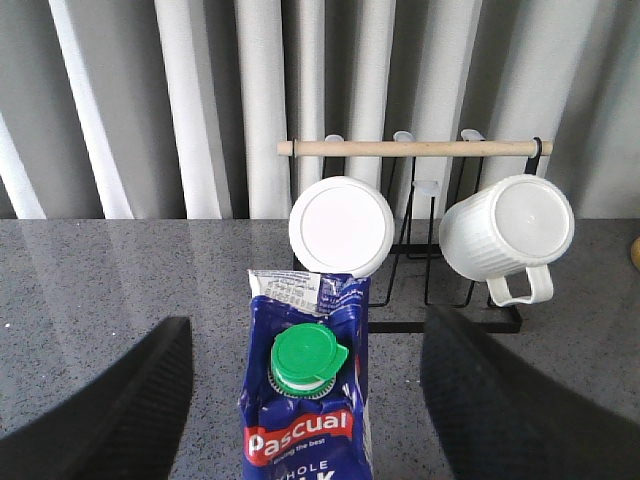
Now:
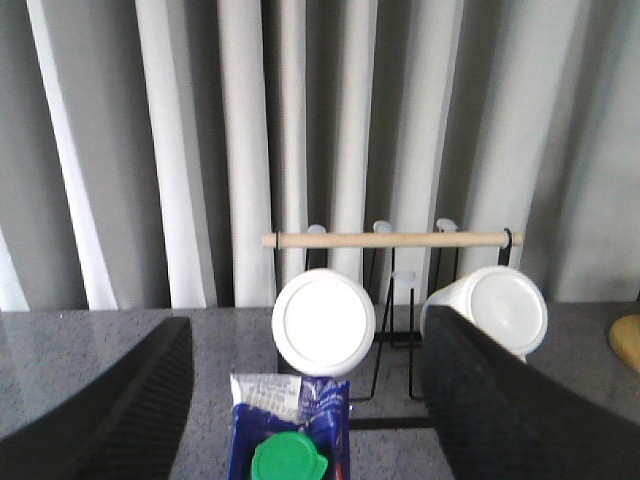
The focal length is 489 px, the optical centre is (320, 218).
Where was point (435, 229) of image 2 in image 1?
[459, 139]
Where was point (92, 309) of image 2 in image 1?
[108, 218]
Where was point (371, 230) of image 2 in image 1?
[391, 139]
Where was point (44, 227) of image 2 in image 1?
[55, 134]
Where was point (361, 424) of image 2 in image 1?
[375, 327]
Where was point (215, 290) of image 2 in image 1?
[230, 203]
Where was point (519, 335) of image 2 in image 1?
[544, 244]
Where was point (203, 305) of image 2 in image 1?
[218, 217]
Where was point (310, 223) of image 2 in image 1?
[327, 134]
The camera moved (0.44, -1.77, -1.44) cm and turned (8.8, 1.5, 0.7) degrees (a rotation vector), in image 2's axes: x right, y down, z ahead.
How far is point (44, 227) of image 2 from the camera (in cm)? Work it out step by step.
Same point in image 1: (55, 134)
Lens distortion: small
Corrected for the turn = (55, 134) rotated by (-8.8, -1.5, -0.7) degrees = (41, 213)
Parallax in y = 213 - 227 = -14 px
Pixels from centre = 213 - 218 = -5 px
Depth = (focal length * move down - pixels from centre * move ahead) / parallax = (489 * (-1.77) - (-5) * (-1.44)) / (-14) = (-865.53 - 7.2) / (-14) = -872.73 / (-14) = 62.3 cm
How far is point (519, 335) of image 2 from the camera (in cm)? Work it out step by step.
Same point in image 1: (544, 244)
Lens distortion: small
Corrected for the turn = (544, 244) rotated by (-8.8, -1.5, -0.7) degrees = (534, 317)
Parallax in y = 317 - 335 = -18 px
Pixels from centre = 317 - 218 = 99 px
Depth = (focal length * move down - pixels from centre * move ahead) / parallax = (489 * (-1.77) - 99 * (-1.44)) / (-18) = (-865.53 - (-142.56)) / (-18) = -722.97 / (-18) = 40.2 cm
